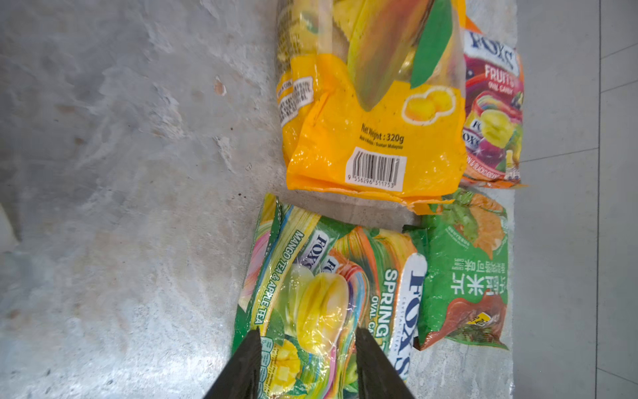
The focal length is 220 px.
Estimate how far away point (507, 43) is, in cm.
26.8
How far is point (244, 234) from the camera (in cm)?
16.2
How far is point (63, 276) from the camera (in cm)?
12.7
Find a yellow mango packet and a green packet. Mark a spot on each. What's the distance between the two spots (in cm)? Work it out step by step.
Yellow mango packet: pixel (371, 100), depth ≈ 14.8 cm
Green packet: pixel (335, 277), depth ≈ 15.1 cm
Difference across the image ≈ 11.3 cm
Depth difference = 15.1 - 14.8 = 0.3 cm
Distance = sqrt(difference across the image^2 + depth difference^2) = sqrt(11.3^2 + 0.3^2) = 11.3 cm
